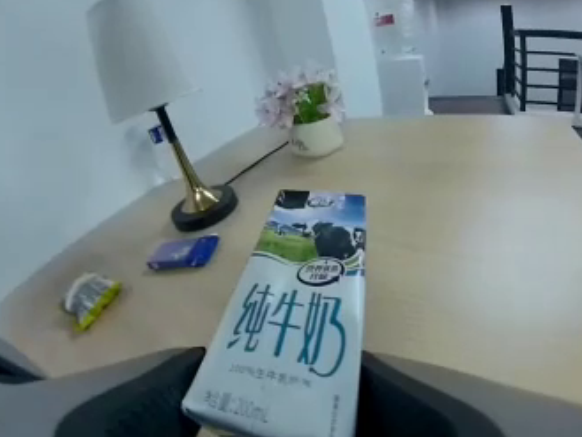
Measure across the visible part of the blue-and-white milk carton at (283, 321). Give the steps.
Real size ≈ 4.7 cm
Edges: (223, 316), (363, 328)
Apparent size = √((363 - 223)² + (328 - 316)²) = 141 px
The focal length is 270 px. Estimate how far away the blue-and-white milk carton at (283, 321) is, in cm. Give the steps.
Depth = focal length × real size / apparent size = 270 × 4.7 / 141 = 9.0 cm
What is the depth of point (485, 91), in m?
4.15
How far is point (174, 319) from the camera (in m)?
0.28
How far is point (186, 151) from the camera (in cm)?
80.1
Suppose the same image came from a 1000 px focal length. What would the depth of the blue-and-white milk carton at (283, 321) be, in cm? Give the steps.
Depth = focal length × real size / apparent size = 1000 × 4.7 / 141 = 33.3 cm
